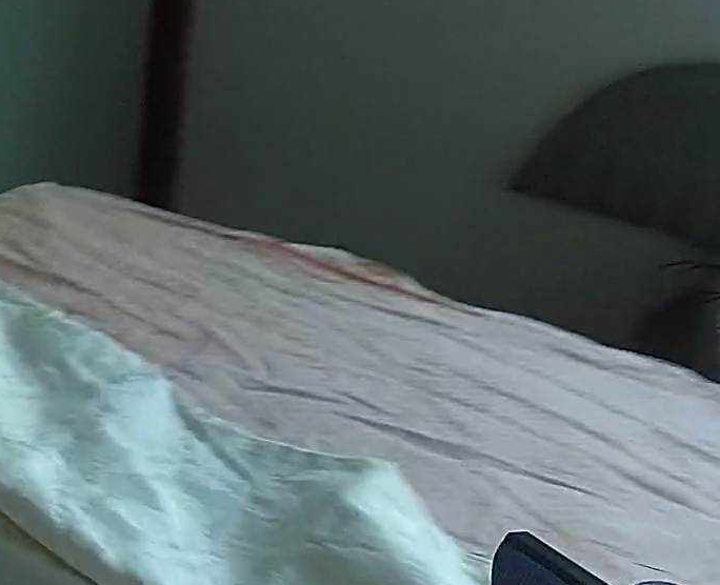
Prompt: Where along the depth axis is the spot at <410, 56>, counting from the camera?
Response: Depth: 4.6 feet.

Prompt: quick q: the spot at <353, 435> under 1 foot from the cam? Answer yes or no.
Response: no

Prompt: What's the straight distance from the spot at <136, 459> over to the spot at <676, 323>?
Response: The distance is about 3.2 feet.

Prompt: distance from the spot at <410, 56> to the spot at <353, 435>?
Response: I get 3.5 feet.

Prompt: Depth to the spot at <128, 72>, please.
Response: 4.9 feet, roughly.

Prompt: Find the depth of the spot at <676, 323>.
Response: I'd estimate 3.8 feet.

